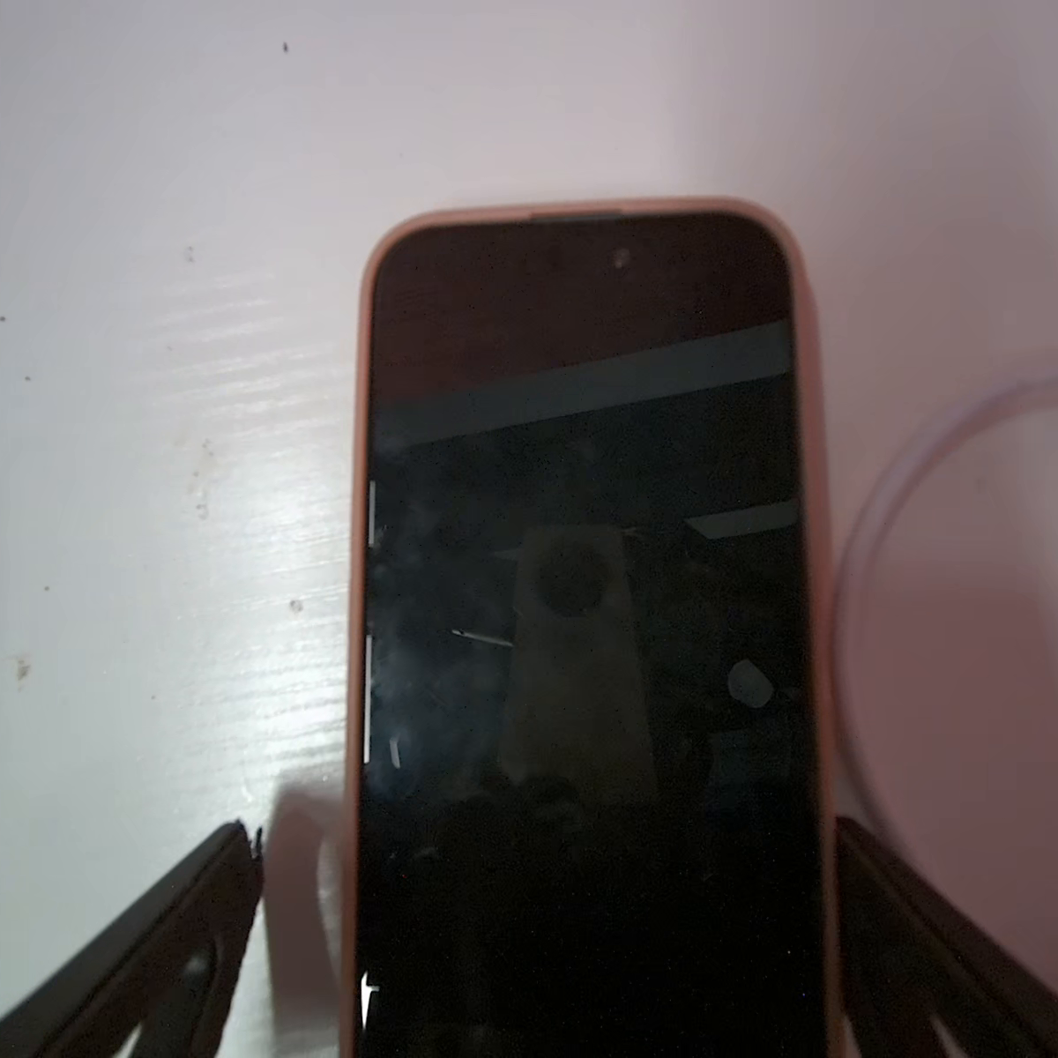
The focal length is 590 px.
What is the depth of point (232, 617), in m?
0.105
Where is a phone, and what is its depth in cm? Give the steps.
Location: (584, 595)
Edges: (352, 632), (818, 626)
Size in pixels = sqrt((818 - 352)^2 + (632 - 626)^2) = 466 px
Real size: about 7.2 cm
Depth = focal length * real size / size in pixels = 590 * 7.2 / 466 = 9.1 cm
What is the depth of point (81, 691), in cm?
10.6
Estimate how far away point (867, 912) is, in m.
0.080
